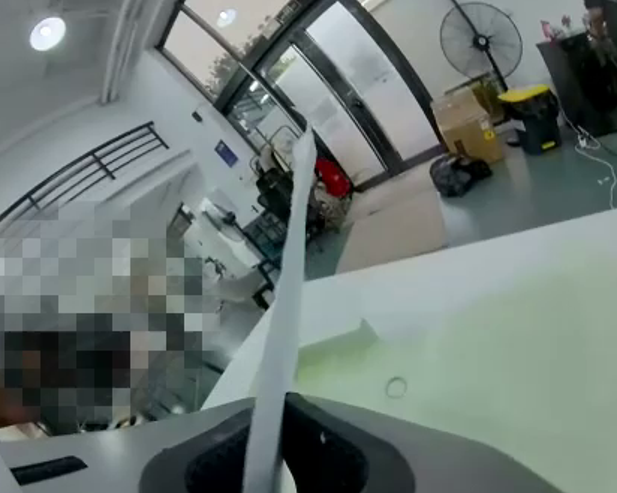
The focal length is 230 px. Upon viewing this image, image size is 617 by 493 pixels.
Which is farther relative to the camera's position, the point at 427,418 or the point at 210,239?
the point at 210,239

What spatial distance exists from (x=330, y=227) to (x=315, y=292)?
2.731 meters

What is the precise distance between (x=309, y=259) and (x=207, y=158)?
281.7cm

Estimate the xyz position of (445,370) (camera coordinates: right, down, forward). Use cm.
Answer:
(15.7, 13.2, 21.1)

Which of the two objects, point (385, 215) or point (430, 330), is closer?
point (430, 330)

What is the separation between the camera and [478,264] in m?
0.302

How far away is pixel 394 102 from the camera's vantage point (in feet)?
8.712

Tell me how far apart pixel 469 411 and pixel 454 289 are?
0.567 feet

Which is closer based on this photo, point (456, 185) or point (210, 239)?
point (456, 185)

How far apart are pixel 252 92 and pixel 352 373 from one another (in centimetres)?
399.4

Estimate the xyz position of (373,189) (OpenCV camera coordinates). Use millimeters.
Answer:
(963, -853, 3355)

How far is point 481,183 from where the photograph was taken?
1.792 metres

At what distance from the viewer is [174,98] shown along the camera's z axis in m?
3.327

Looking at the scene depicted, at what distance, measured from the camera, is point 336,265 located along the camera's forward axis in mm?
2305

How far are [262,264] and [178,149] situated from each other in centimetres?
365.0

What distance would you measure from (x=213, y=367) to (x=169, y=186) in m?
4.085

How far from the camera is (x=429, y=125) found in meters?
2.646

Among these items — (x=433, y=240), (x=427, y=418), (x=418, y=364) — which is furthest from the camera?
(x=433, y=240)

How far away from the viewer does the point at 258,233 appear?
14.106ft

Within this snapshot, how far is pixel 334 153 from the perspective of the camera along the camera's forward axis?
11.168ft

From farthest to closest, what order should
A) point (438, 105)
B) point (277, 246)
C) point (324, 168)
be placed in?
point (277, 246) > point (324, 168) > point (438, 105)

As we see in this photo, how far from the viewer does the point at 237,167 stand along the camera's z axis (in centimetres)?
379.9

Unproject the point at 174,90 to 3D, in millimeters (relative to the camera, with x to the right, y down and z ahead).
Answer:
(-2201, -2787, 3229)
